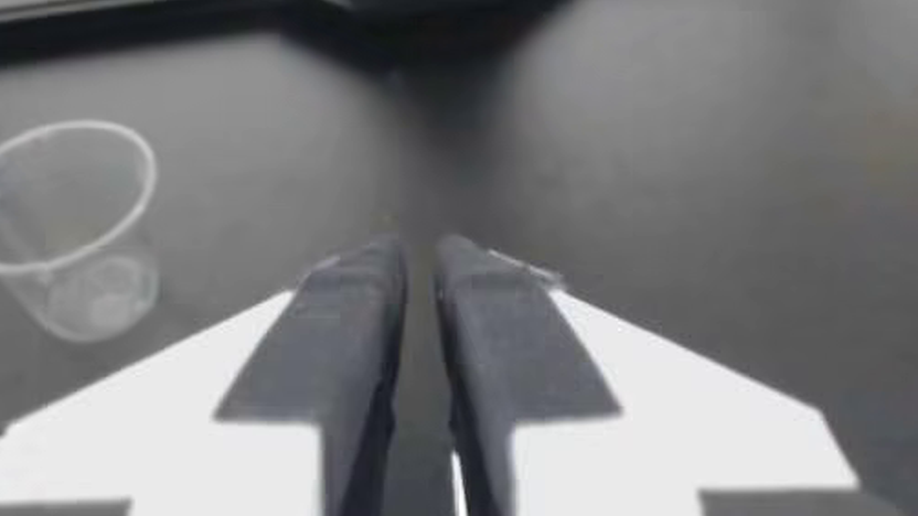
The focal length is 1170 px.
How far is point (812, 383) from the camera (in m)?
0.471
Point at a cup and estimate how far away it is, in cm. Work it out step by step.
Location: (42, 216)
Edges: (48, 127), (51, 332)
Apparent size = sqrt((51 - 48)^2 + (332 - 127)^2) = 205 px
Real size ≈ 9.5 cm
Depth = focal length * real size / apparent size = 1170 * 9.5 / 205 = 54.2 cm
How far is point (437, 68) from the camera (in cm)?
63.5
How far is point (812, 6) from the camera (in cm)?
63.6
